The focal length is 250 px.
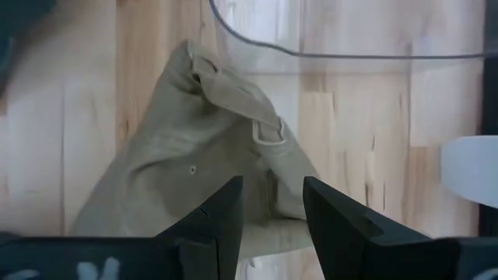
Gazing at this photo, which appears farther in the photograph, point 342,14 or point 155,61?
point 342,14

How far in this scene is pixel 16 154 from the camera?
216 millimetres

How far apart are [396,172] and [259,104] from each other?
20.0 centimetres

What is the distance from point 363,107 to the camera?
10.61 inches

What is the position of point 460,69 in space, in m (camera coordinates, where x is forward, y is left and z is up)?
(0.288, -0.243, 0.083)

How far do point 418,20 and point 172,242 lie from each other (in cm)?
34.6

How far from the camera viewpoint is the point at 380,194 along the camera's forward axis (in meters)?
0.275

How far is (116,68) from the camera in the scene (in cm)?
22.8

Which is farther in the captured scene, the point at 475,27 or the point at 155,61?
the point at 475,27

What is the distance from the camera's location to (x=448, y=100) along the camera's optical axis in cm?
28.7

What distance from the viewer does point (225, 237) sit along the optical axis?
0.065m

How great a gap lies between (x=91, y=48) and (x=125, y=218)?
0.153 metres

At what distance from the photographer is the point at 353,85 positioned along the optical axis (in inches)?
10.50

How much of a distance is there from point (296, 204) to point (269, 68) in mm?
136

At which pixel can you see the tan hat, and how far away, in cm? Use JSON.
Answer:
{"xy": [194, 155], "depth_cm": 22.0}

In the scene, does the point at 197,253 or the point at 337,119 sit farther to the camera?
the point at 337,119

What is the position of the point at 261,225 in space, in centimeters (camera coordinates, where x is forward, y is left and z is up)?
(21.0, -1.0, -6.9)

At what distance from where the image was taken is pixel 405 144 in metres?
0.279
